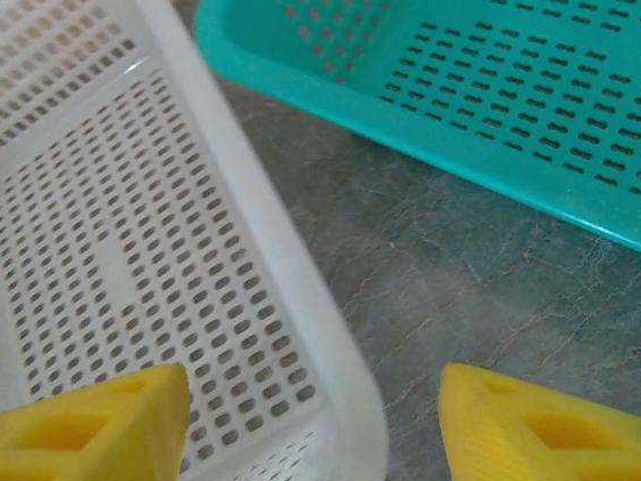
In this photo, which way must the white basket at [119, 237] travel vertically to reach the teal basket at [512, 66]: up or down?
Up
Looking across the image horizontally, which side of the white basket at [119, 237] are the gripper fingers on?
Right
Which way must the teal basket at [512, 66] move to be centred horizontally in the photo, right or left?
Left
